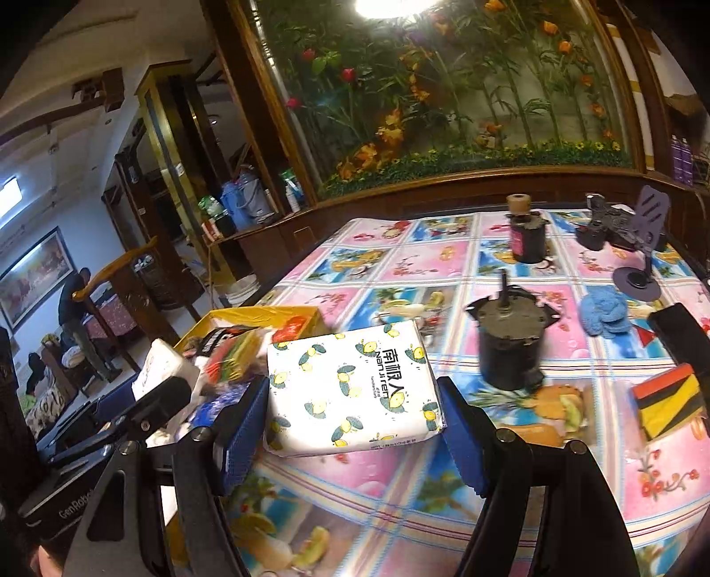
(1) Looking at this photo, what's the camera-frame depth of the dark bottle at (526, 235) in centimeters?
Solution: 30.6 centimetres
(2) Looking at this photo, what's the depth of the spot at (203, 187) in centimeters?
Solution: 187.4 centimetres
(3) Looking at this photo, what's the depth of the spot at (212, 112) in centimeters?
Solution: 316.2 centimetres
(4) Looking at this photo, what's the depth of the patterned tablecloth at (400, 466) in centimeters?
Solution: 17.3 centimetres
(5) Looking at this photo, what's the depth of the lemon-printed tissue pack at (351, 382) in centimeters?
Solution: 10.9 centimetres
